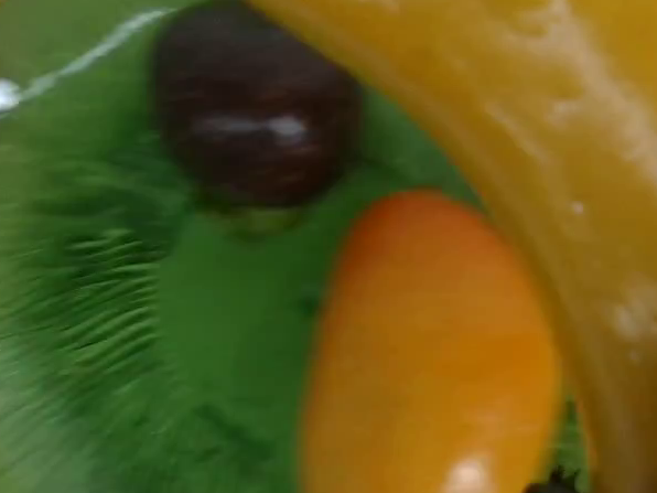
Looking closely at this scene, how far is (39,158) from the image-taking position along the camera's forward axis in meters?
0.334

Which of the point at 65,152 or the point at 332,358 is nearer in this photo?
the point at 332,358

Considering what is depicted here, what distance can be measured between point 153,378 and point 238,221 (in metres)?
0.059

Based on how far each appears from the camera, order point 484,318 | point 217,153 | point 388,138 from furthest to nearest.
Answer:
point 388,138
point 217,153
point 484,318

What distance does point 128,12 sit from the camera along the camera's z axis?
1.046 feet

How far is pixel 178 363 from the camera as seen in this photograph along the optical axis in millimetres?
325

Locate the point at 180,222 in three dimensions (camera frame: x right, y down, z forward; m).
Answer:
(-0.049, -0.008, 0.333)

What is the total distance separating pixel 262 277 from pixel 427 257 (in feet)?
0.331

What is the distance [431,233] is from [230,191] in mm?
65

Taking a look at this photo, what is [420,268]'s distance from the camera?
0.763 feet

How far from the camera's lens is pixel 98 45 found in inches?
12.77

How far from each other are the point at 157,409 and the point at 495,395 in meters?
0.141

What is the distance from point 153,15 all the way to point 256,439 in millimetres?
137

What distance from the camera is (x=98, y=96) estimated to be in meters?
0.332

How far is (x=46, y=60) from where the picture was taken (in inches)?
12.76

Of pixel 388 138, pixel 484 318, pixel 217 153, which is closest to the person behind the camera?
pixel 484 318

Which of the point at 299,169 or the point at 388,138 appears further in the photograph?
the point at 388,138

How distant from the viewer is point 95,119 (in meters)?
0.334

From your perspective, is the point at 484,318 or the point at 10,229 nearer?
the point at 484,318

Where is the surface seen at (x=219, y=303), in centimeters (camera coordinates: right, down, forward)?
(-3.6, 1.9, 32.6)

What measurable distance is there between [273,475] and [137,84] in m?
0.135

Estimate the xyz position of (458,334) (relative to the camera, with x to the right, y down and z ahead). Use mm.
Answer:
(29, 20, 223)

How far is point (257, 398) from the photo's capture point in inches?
12.50
